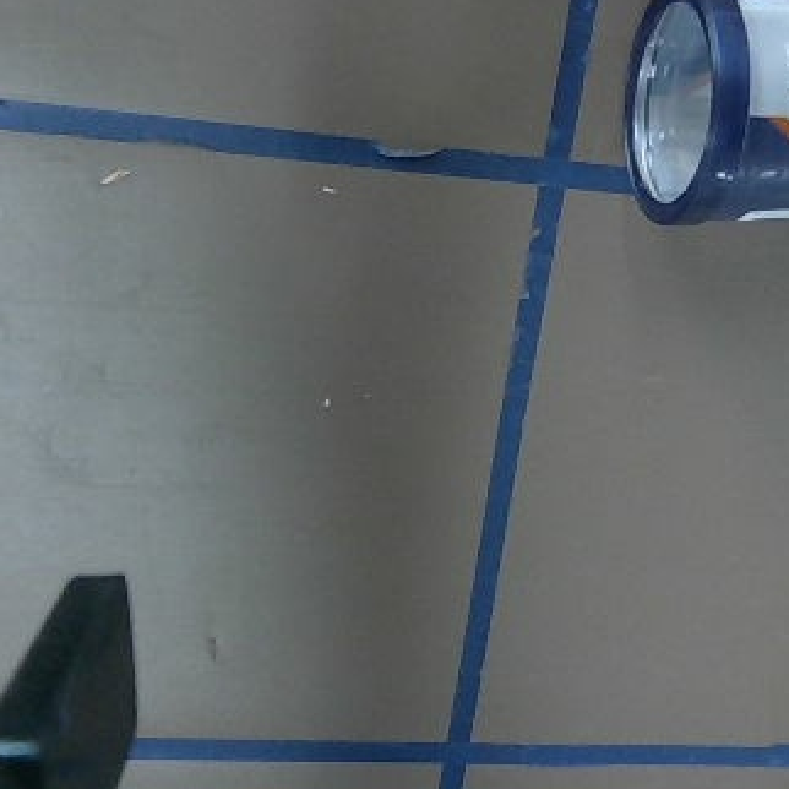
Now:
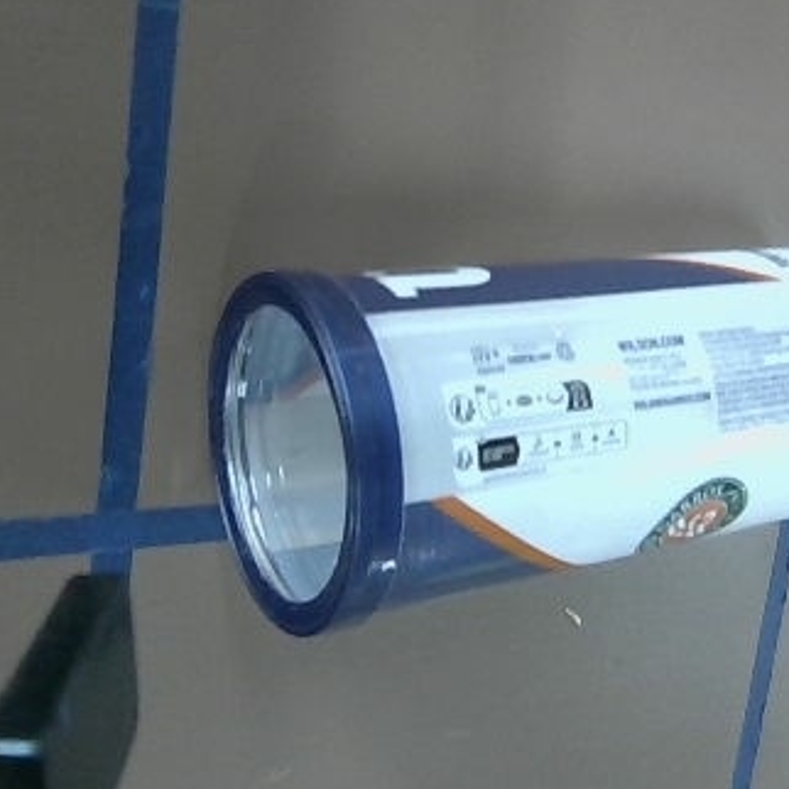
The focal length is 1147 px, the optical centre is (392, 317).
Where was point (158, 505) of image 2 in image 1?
[585, 160]
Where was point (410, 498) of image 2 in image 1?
[753, 114]
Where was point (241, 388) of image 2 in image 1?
[650, 71]
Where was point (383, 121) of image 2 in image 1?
out of view
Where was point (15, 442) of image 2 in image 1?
[498, 100]
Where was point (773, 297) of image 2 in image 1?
out of view
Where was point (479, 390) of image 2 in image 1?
out of view
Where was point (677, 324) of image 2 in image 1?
out of view
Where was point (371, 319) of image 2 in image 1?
[741, 0]
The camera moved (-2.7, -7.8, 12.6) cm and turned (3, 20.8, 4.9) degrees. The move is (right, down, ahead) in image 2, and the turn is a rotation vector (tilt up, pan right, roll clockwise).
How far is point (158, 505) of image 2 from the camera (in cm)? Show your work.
Match in image 1: (585, 160)
Lens distortion: small
Without the rotation = (585, 160) rotated by (-3, -20.8, -4.9) degrees = (153, 223)
Disparity in y = 223 - 505 = -282 px
Pixels from centre = 223 - 317 = -94 px
Depth = (focal length · move down - pixels from centre · move ahead) / disparity = (1147 · (-7.8) - (-94) · 12.6) / (-282) = (-8946.6 - (-1184.4)) / (-282) = -7762.2 / (-282) = 27.5 cm
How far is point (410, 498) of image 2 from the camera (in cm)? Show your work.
Match in image 1: (753, 114)
Lens distortion: small
Without the rotation = (753, 114) rotated by (-3, -20.8, -4.9) degrees = (310, 172)
Disparity in y = 172 - 498 = -326 px
Pixels from centre = 172 - 317 = -145 px
Depth = (focal length · move down - pixels from centre · move ahead) / disparity = (1147 · (-7.8) - (-145) · 12.6) / (-326) = (-8946.6 - (-1827)) / (-326) = -7119.6 / (-326) = 21.8 cm
